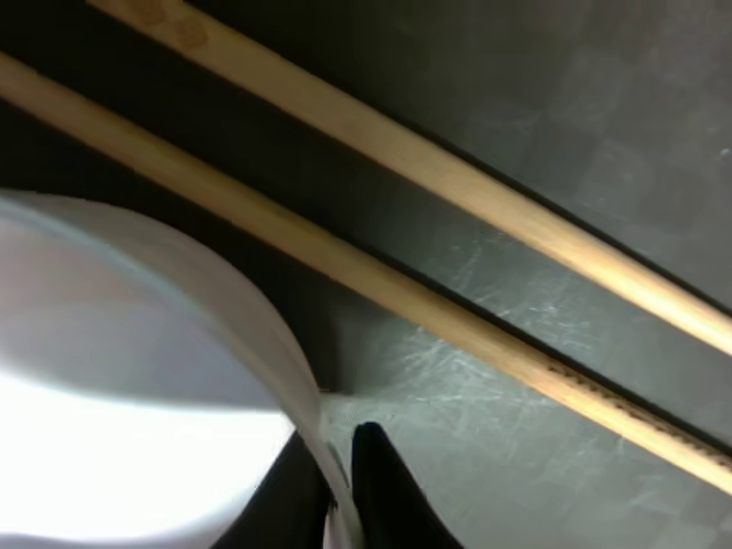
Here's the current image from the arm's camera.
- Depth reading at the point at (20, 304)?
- 9.4 centimetres
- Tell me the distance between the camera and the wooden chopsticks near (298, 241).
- 9.1 centimetres
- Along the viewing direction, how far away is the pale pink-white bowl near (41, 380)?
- 10.0 centimetres
